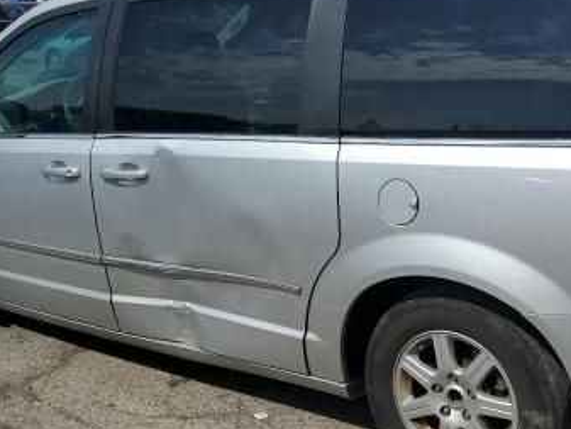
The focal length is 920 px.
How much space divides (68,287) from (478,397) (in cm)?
203

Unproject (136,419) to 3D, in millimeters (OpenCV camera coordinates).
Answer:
(-604, 835, 3879)

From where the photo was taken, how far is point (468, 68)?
280 centimetres

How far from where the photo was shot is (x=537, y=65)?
2.67 metres

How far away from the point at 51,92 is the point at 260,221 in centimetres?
141

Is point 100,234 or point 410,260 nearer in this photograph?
point 410,260

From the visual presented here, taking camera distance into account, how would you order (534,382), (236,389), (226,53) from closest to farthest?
(534,382) → (226,53) → (236,389)

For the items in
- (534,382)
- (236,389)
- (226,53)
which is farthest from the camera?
(236,389)

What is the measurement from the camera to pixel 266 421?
3.78 metres

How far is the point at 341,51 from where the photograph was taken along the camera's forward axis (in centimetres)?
310

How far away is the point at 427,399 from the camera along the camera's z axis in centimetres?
305

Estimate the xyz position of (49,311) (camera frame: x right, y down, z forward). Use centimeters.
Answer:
(-108, 44, 439)

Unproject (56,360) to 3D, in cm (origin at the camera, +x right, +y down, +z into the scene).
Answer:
(-109, 69, 457)

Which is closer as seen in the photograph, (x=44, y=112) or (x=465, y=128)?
(x=465, y=128)

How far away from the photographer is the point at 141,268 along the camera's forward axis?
12.4ft

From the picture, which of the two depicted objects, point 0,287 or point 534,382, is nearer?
point 534,382

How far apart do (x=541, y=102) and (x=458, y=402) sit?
101cm

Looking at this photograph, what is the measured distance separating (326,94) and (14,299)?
2198 millimetres

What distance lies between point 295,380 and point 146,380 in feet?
3.37

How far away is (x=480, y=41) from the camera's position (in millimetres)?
2782

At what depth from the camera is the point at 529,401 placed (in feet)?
9.13

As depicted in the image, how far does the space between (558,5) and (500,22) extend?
18 centimetres

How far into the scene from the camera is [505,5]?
2753 millimetres
